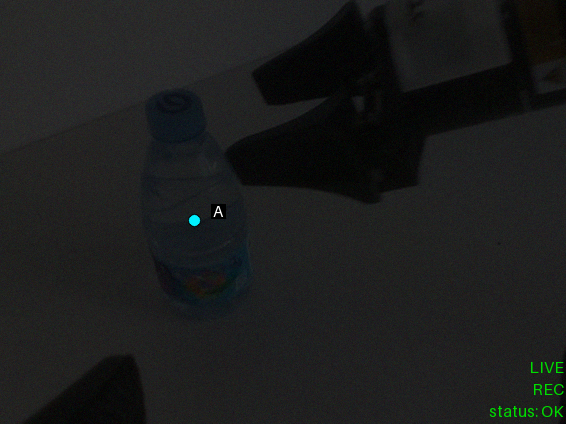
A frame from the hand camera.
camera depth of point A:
16 inches
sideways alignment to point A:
Left: 4 inches
